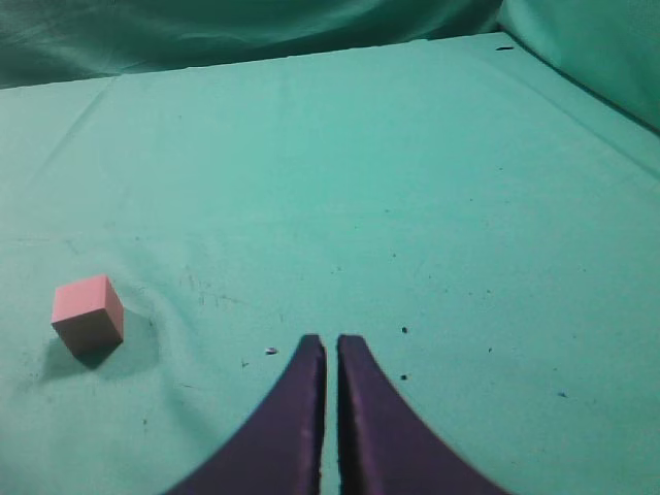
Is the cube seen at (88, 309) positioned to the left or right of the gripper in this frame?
left
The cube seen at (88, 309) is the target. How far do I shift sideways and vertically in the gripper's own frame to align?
left by 13.2 centimeters; down by 8.7 centimeters
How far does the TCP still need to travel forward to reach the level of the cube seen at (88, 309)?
14.7 centimeters
